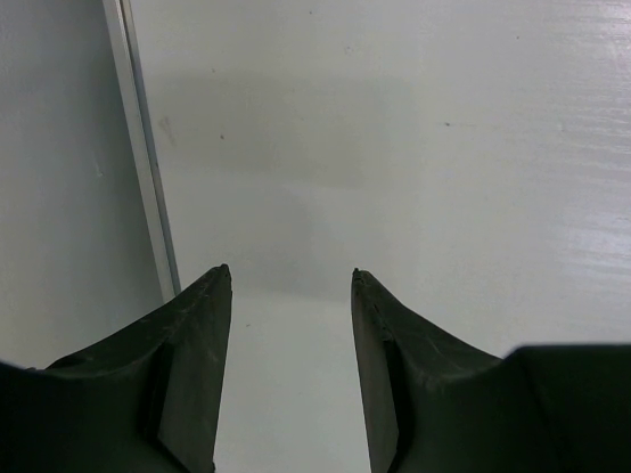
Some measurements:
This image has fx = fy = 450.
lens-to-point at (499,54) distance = 14.5 centimetres
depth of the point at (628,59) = 13.5 centimetres
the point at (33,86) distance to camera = 23.2 centimetres
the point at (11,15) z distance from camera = 20.8 centimetres
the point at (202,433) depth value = 10.9 centimetres
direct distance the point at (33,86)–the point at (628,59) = 26.6 centimetres
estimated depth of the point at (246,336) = 24.1 centimetres
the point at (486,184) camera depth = 16.5 centimetres
